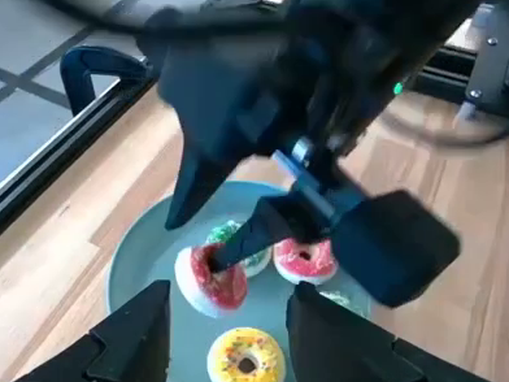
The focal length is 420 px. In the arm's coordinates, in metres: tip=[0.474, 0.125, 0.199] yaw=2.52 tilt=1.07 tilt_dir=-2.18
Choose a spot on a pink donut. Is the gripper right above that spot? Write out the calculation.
Pink donut: pixel (307, 264)
Spot straight below the gripper: below the picture
Offset right in the picture: about 0.066 m
Offset up in the picture: about 0.128 m
Picture right, in the arm's axes = (cos(yaw), sin(yaw)) = (cos(2.52), sin(2.52)) = (-0.813, 0.582)
Picture up, in the arm's axes = (-sin(yaw), cos(yaw)) = (-0.582, -0.813)
Move = offset right * picture right + offset up * picture up = 0.066 * (-0.813, 0.582) + 0.128 * (-0.582, -0.813) = (-0.128, -0.066) m
New position = tip + move = (0.474, 0.125) + (-0.128, -0.066) = (0.346, 0.059) m
Distance to move = sqrt((-0.128)^2 + (-0.066)^2) = 0.144 m
Lined up (within 0.02 m)? 0.144 >= 0.02, so no
